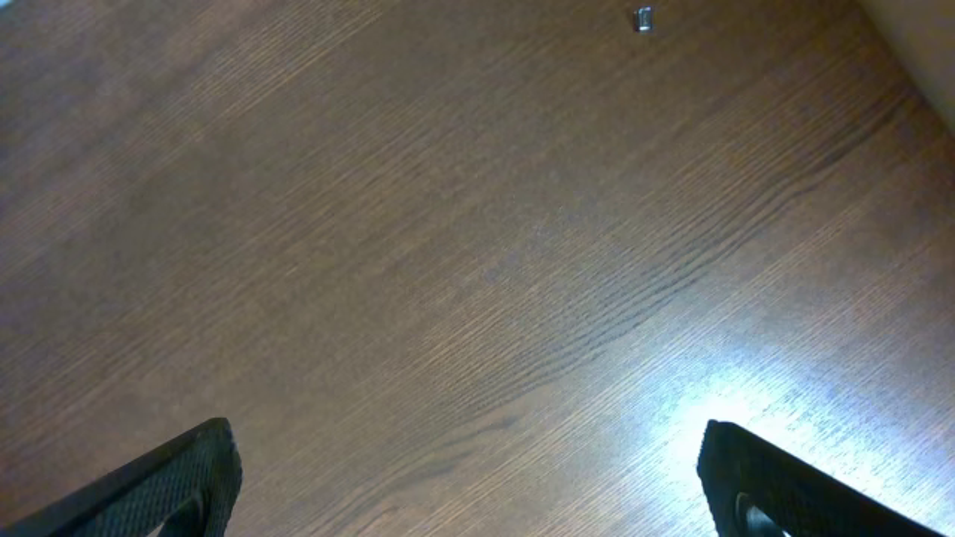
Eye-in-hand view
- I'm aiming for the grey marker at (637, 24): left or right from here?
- right
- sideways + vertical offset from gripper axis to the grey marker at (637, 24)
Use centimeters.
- right: 11.1cm, up: 8.5cm
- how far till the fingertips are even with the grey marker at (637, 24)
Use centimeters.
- 30.0cm
